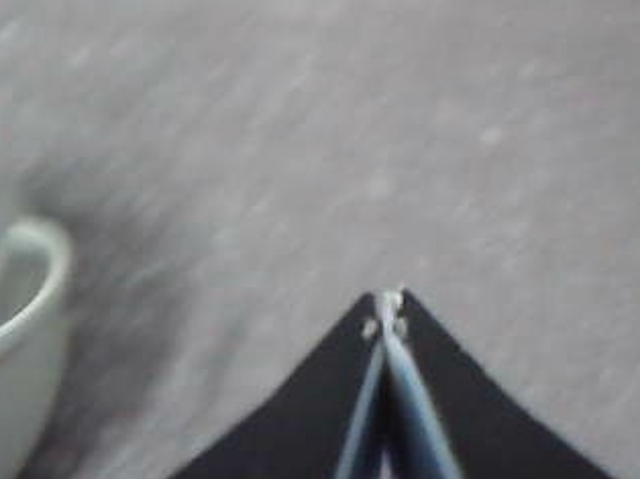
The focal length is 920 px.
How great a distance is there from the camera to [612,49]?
649 millimetres

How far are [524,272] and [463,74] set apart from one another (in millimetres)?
198

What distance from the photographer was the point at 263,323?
1.633ft

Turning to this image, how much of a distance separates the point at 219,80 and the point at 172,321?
0.757ft

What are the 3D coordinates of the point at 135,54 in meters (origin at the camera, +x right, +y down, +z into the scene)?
(-0.142, -0.143, 0.710)

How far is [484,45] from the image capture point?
26.41 inches

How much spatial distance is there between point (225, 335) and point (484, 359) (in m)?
0.135

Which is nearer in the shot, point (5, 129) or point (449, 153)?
point (449, 153)

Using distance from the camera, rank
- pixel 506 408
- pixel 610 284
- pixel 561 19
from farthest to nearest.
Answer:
pixel 561 19, pixel 610 284, pixel 506 408

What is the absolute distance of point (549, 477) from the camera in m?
0.083

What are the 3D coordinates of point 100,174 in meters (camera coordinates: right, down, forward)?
(-0.141, -0.043, 0.604)

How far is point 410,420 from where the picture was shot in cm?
10.3

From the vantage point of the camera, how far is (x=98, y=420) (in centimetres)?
46.6

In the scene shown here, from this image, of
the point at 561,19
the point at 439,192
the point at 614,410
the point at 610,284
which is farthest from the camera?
the point at 561,19

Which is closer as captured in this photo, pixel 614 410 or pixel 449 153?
pixel 614 410

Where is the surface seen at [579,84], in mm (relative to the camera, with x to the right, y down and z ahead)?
(181, -108, 624)

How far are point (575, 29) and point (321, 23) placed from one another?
0.199 meters

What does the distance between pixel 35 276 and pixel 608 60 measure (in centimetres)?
43.3

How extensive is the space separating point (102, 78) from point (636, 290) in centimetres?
41.4

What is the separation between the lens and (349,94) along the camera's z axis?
64.4 cm

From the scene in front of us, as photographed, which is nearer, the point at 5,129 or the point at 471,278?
the point at 471,278

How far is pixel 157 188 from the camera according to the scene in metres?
0.588

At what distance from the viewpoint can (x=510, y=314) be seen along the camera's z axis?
483 mm
